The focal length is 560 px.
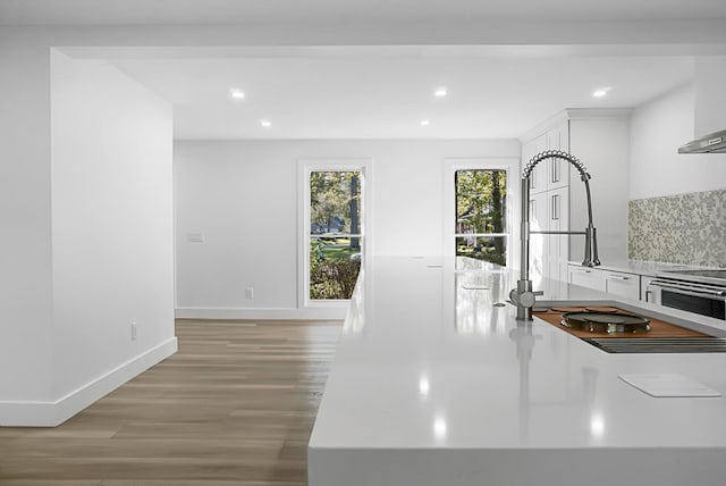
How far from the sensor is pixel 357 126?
651 cm

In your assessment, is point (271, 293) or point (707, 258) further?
point (271, 293)

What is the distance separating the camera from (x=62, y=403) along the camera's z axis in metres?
3.38

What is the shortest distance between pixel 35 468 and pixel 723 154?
4.92 m

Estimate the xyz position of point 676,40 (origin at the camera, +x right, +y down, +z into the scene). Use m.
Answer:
(1.77, -1.15, 3.16)

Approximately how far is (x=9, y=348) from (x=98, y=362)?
64 cm

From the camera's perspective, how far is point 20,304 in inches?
130

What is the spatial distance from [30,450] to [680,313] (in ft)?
10.4

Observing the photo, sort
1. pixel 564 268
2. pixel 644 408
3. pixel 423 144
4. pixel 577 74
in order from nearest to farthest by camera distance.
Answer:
1. pixel 644 408
2. pixel 577 74
3. pixel 564 268
4. pixel 423 144

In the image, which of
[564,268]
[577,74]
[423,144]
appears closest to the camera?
[577,74]

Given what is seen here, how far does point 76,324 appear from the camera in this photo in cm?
356

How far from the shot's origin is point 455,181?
24.5 ft

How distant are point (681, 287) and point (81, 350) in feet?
13.1

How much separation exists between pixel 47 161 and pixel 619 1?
10.8 feet

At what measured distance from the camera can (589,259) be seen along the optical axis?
1.63 metres

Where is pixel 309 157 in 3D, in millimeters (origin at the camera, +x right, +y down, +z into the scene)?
(-718, -1141, 7434)

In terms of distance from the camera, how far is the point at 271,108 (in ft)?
18.2

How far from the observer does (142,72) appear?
426 cm

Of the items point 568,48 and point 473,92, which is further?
point 473,92

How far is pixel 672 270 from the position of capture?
425 centimetres

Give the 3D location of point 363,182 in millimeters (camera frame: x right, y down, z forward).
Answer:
(8, -813, 7477)

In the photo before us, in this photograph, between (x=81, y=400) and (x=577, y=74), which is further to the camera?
(x=577, y=74)

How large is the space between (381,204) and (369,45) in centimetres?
427
